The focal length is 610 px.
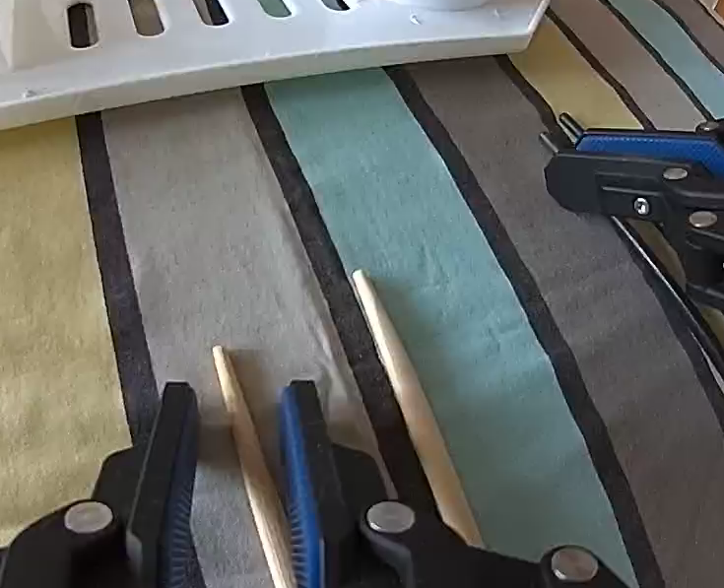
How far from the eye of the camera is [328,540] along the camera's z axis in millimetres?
79

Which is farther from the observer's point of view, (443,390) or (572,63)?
(572,63)

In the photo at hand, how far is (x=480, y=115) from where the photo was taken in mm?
197

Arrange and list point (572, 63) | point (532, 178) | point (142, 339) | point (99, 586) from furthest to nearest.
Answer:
point (572, 63) → point (532, 178) → point (142, 339) → point (99, 586)

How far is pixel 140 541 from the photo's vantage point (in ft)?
0.242

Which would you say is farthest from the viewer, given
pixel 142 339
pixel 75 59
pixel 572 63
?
pixel 572 63

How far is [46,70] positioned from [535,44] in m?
0.190

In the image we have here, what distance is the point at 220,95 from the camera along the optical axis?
0.176m

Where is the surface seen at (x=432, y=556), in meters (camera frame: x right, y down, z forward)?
(0.011, 0.035, 0.076)

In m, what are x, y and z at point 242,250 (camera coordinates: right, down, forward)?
(-0.030, -0.011, 0.149)

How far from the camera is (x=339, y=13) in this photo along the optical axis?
197 millimetres

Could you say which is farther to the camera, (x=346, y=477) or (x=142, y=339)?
(x=142, y=339)

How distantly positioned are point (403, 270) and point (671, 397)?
0.285ft

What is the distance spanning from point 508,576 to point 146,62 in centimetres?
16.3

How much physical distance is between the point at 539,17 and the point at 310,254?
134 mm

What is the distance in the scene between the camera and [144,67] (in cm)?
16.2

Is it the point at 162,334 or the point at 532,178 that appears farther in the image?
the point at 532,178

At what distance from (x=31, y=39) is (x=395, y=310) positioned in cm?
14.5

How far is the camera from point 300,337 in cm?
14.0

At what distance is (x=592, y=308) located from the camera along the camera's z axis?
0.541 feet

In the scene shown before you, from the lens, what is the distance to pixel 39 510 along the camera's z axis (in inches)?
4.15

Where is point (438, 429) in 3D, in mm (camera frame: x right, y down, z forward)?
(18, 30, 133)

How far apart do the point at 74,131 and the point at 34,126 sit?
0.013 m
